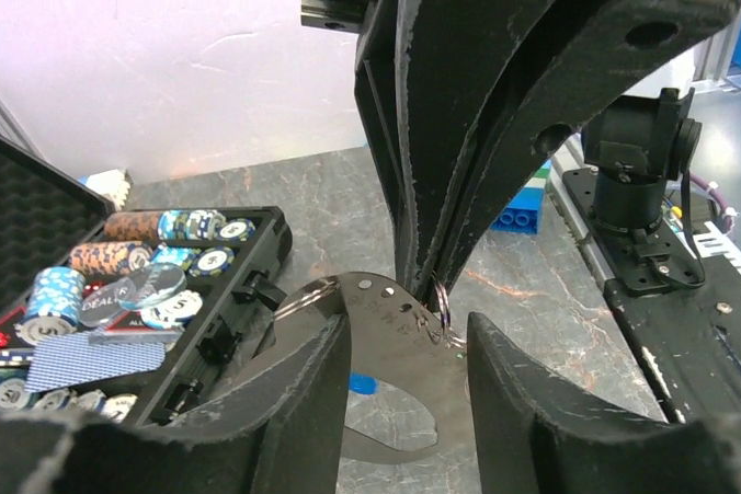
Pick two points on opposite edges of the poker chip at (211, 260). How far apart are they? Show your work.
Actual size ≈ 3.7 cm
Edges: (194, 262), (233, 259)
Size in the image = √((233 − 194)² + (262 − 259)²) = 39 px
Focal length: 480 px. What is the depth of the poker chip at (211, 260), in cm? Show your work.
Distance from the camera = focal length × actual size ÷ size in the image = 480 × 3.7 ÷ 39 = 45.5 cm
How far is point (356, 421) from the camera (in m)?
0.361
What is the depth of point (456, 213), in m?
0.124
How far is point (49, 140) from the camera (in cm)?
69.2
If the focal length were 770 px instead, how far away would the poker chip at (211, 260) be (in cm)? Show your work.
Distance from the camera = focal length × actual size ÷ size in the image = 770 × 3.7 ÷ 39 = 73.1 cm
